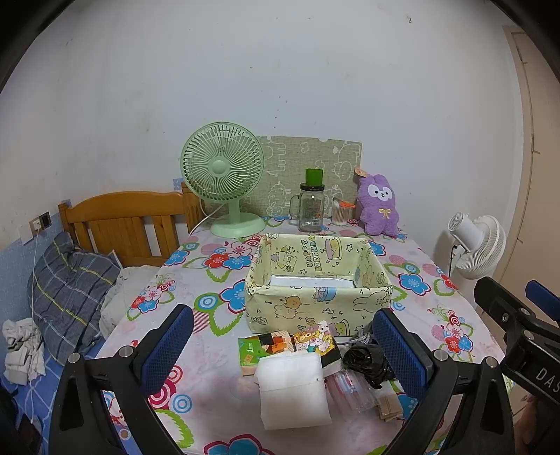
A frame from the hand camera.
Report the depth value at the yellow cloth box near column 317, row 280. Report lengths in mm. Leave out the unit. Answer: 411
Report the depth value at the desk near column 438, row 315. Report lengths in mm. Leave out the unit. Answer: 316
Report the depth value at point column 215, row 134. Report lengths in mm. Leave out the unit. Answer: 449
Report the depth value at point column 145, row 177. Report lengths in mm. Leave out the unit. Answer: 701
Report the depth value at point column 175, row 117. Report lengths in mm. Leave out the unit. Answer: 605
Report the depth value at point column 212, row 215. Report lengths in mm. Leave out the unit. Answer: 774
What's the as-the-crow-flies distance from the yellow cloth box near column 317, row 280 to the desk near column 438, row 315? Report lengths in mm. Leave out the unit. Answer: 257
